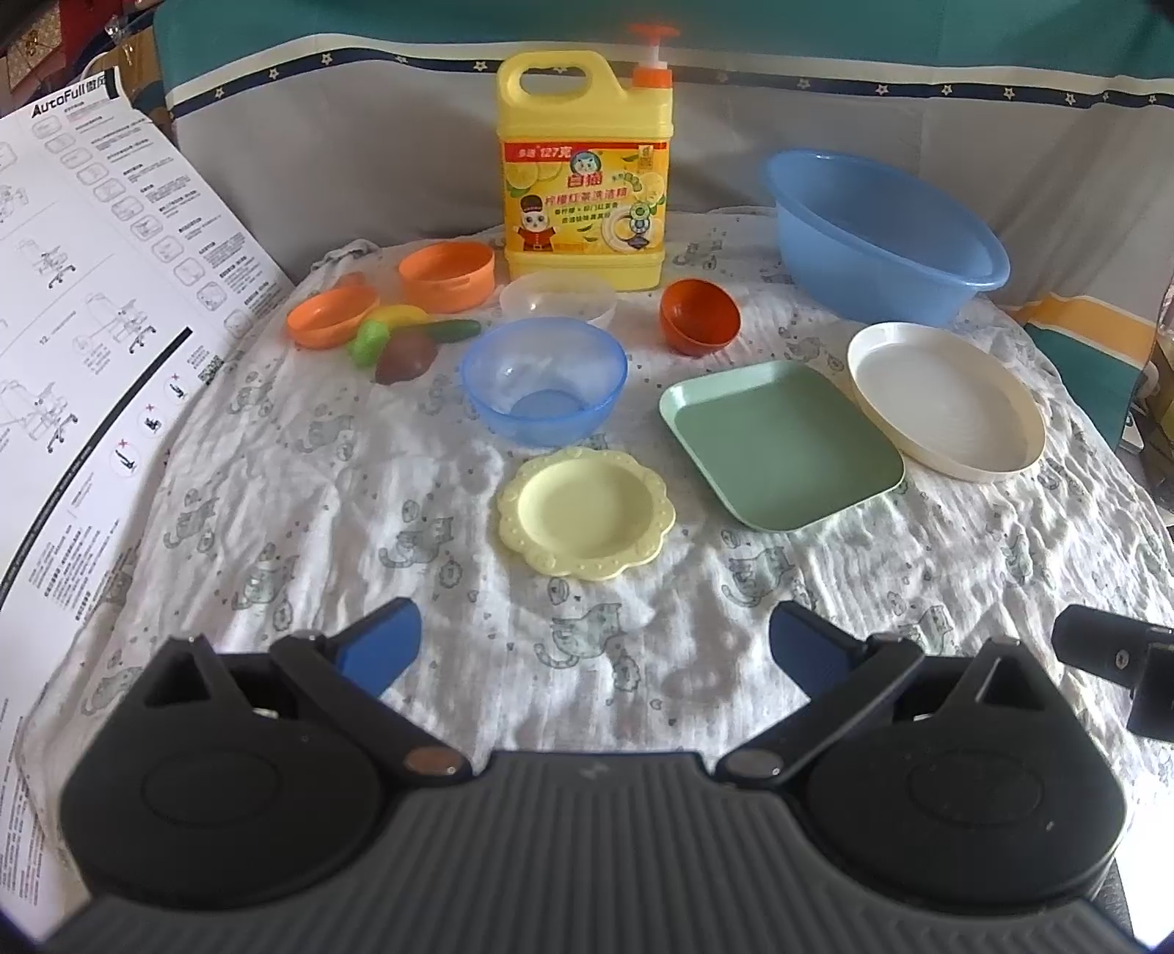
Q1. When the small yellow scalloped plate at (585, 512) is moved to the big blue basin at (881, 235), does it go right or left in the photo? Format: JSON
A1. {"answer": "right"}

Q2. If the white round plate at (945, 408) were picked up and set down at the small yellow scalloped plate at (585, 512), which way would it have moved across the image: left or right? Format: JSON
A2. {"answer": "left"}

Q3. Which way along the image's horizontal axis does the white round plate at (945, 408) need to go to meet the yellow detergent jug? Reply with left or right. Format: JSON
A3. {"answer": "left"}

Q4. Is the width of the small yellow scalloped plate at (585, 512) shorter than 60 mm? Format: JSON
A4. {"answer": false}

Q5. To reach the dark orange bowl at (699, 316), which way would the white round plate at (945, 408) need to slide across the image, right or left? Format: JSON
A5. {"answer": "left"}

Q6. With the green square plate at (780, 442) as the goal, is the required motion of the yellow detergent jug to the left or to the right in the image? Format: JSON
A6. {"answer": "right"}

